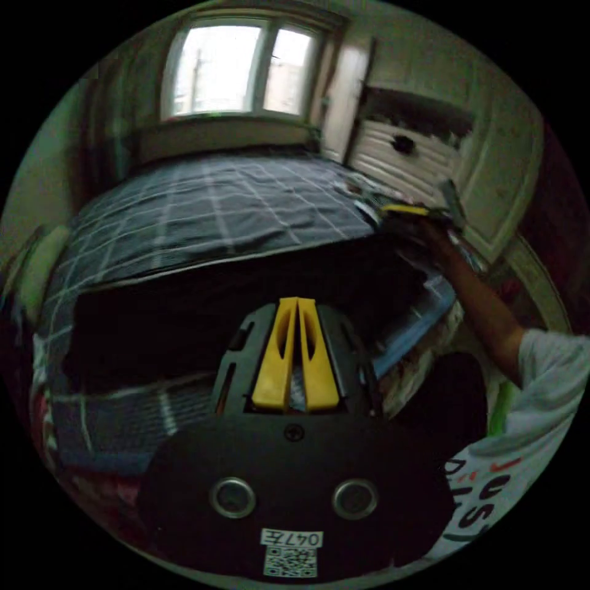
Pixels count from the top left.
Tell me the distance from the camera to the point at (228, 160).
1655 mm.

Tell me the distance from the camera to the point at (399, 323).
576 mm.

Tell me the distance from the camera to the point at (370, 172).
1874 mm.

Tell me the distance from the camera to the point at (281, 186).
1229 mm.

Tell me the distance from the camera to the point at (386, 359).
460 mm.

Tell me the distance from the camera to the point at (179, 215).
738 mm.

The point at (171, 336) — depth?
385 mm.

